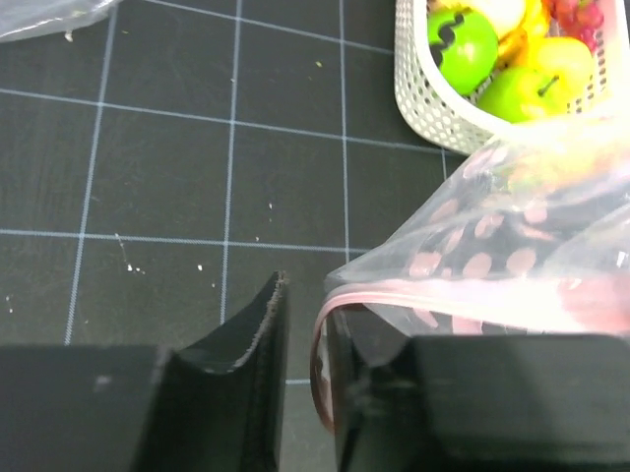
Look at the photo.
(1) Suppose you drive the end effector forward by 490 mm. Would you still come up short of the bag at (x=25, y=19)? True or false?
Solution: false
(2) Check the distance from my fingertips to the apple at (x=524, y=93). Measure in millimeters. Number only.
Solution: 311
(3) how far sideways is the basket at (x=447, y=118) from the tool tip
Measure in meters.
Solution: right 0.117
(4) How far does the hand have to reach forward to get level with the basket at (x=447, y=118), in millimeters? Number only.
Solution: 206
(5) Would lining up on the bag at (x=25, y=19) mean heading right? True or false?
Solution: false
